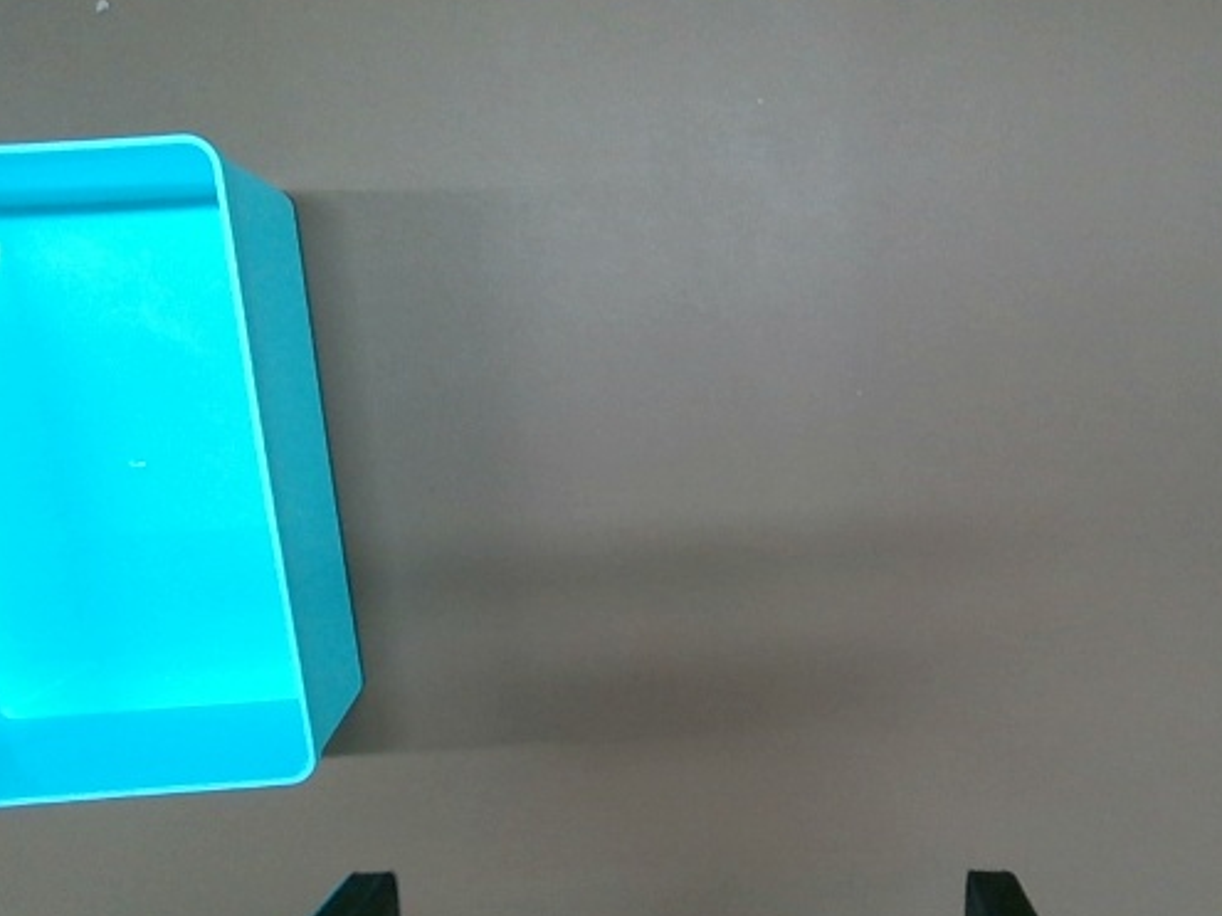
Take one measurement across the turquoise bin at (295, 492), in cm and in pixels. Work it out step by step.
Real size ≈ 32.7 cm
Edges: (155, 137), (155, 793)
Size in the image = 793 - 137 = 656 px
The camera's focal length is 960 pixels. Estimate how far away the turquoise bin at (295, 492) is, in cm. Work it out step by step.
Depth = focal length * real size / size in the image = 960 * 32.7 / 656 = 47.9 cm
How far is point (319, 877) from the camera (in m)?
0.61
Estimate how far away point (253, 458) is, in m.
0.56
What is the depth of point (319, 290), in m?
0.54
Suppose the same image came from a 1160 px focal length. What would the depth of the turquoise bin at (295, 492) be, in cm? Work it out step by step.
Depth = focal length * real size / size in the image = 1160 * 32.7 / 656 = 57.8 cm
